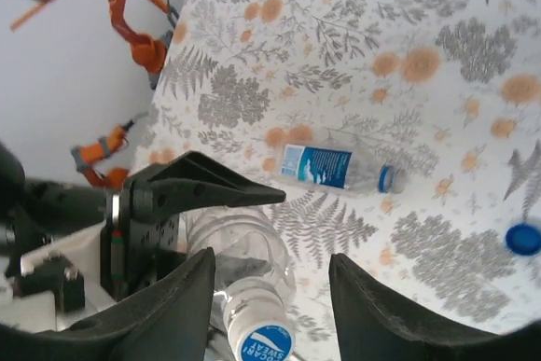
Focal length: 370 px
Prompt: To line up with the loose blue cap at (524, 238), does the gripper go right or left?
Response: right

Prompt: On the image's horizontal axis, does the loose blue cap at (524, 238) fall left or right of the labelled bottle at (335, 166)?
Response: right

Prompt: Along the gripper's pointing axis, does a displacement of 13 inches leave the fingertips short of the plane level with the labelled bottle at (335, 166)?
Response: No.

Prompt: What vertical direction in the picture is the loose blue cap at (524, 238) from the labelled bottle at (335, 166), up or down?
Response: down

